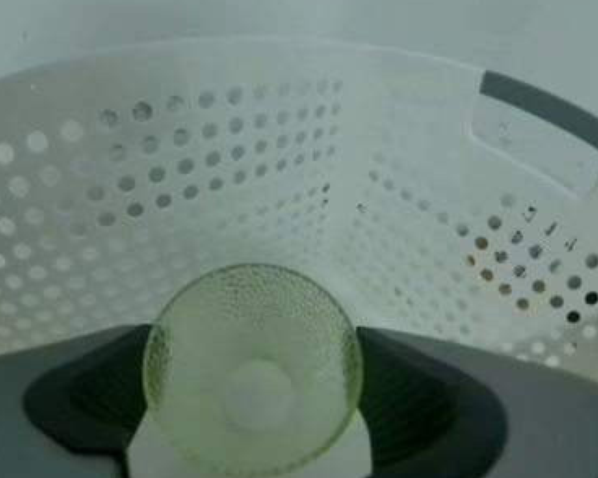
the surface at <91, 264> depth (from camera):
112 mm
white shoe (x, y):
not visible
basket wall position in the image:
<59, 221>
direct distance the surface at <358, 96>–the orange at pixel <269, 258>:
not found
